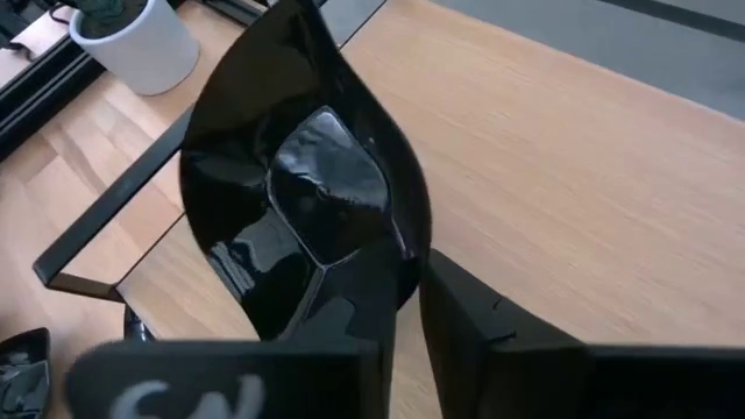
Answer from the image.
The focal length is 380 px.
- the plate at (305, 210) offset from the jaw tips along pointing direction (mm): 16
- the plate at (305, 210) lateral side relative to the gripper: left
